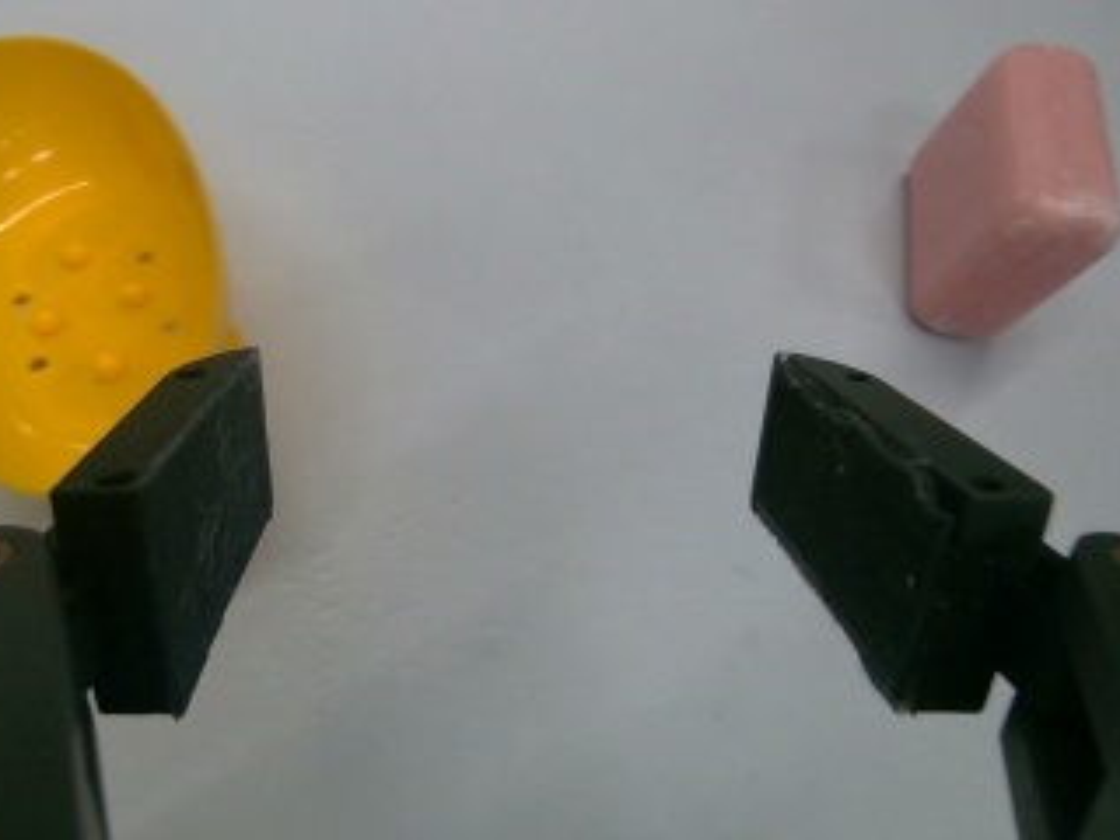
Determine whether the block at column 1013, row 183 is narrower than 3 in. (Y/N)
Y
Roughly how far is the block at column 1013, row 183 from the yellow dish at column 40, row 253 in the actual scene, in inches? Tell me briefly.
That's roughly 10.2 in.
